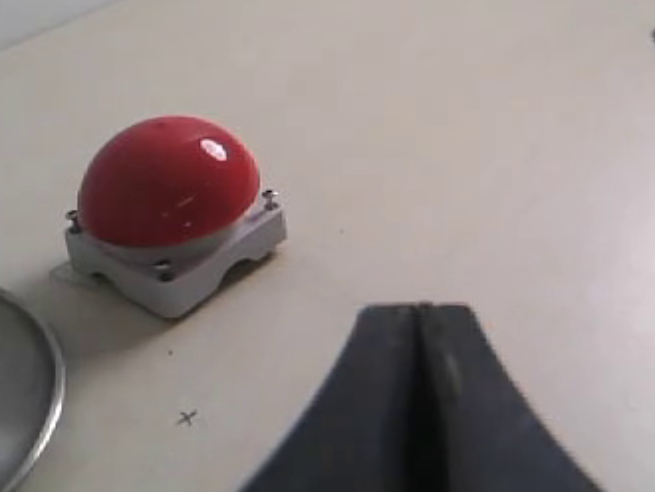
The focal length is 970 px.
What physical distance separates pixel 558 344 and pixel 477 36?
359mm

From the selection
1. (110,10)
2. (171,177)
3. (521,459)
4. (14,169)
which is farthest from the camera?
(110,10)

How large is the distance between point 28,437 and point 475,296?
0.702ft

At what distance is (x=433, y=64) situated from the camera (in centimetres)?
72.0

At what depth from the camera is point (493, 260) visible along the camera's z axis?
522mm

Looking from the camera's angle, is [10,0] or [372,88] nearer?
[372,88]

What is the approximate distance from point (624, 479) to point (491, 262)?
148 millimetres

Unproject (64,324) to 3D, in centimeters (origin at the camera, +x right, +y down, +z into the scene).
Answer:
(-12.6, 3.6, 49.9)

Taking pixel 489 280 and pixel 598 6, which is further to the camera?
pixel 598 6

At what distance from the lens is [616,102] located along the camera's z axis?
2.162 ft

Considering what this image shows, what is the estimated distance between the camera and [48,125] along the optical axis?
2.185ft

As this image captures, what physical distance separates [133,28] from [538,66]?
32.9 cm

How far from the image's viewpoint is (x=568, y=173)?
0.587 m

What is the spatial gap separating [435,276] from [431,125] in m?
0.162

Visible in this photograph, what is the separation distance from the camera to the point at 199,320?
0.496 meters

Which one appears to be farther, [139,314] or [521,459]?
[139,314]

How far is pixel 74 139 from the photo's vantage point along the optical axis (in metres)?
0.649

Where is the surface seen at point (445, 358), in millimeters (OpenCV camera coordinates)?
(12, 11, 102)

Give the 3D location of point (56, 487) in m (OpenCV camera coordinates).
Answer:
(-0.106, 0.094, 0.419)

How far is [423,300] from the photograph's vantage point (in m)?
0.498

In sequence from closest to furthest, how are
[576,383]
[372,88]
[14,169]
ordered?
[576,383] → [14,169] → [372,88]

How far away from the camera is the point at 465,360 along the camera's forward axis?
0.101m

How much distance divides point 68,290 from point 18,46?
328 mm
